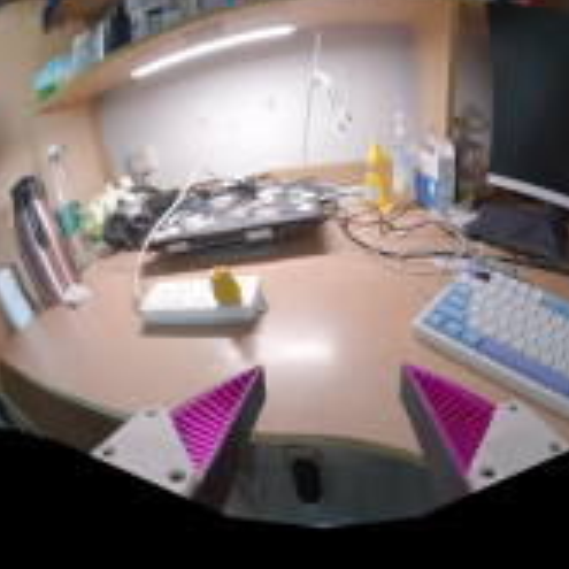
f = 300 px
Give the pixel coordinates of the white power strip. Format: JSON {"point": [201, 301]}
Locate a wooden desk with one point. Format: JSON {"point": [325, 325]}
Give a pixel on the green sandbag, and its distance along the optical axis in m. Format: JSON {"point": null, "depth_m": null}
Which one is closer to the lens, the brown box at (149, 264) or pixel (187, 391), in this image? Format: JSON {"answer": null}
